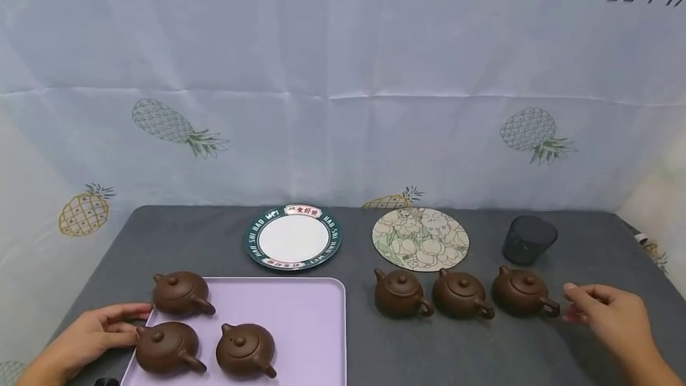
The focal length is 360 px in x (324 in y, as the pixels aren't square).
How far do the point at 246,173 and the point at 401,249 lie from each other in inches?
13.13

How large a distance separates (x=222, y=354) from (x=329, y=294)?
7.40 inches

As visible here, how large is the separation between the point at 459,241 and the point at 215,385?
0.493 meters

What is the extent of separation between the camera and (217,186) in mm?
719

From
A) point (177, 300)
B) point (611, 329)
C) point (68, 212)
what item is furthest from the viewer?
point (68, 212)

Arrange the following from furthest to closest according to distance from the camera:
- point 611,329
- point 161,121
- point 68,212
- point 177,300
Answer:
point 68,212, point 161,121, point 177,300, point 611,329

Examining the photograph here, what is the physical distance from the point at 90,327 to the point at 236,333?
20.5 centimetres

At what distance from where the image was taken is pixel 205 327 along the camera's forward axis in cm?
53.1

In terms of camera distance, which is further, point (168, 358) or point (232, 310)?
point (232, 310)

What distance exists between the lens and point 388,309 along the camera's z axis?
558mm

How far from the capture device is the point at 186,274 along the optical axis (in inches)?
21.75

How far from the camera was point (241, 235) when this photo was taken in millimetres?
685

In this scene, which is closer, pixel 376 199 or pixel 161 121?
pixel 161 121

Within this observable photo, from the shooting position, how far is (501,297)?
1.849 feet

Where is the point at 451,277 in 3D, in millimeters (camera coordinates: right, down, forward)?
(170, 148, 561)

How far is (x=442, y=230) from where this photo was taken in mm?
712

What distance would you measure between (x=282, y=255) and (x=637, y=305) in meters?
0.521

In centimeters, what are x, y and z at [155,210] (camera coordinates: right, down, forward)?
(-40.2, 4.3, 77.1)

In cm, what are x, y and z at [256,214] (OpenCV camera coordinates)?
(-17.8, 5.0, 74.4)

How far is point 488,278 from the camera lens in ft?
2.001

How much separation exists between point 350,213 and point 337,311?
0.263 meters

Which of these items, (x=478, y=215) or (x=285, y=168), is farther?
(x=478, y=215)

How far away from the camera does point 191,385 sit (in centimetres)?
46.0
